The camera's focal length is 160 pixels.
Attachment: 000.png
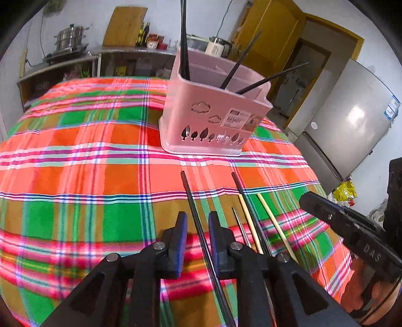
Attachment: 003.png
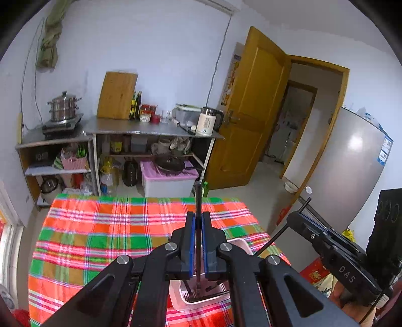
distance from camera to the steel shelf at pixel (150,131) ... 111 cm
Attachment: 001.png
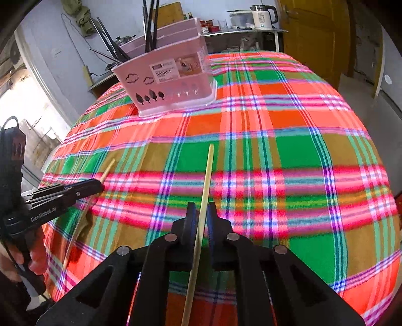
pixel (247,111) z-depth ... 19 cm
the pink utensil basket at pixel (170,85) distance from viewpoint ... 21 cm
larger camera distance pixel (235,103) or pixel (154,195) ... pixel (235,103)
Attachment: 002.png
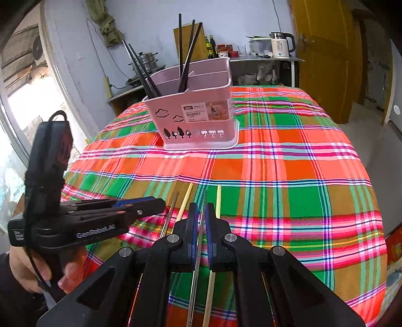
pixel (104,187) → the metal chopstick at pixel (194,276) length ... 25 cm
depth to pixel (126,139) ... 37 cm
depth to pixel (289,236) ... 14 cm
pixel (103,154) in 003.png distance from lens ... 122 cm
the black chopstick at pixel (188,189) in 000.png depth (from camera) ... 19 cm
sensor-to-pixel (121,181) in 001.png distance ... 18 cm
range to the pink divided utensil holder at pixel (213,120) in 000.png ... 20 cm
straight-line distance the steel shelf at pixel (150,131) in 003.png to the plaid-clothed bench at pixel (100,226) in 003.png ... 90 cm
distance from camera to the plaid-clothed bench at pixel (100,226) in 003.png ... 36 cm
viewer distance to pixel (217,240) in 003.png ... 9 cm
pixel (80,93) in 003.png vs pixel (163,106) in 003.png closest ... pixel (80,93) in 003.png
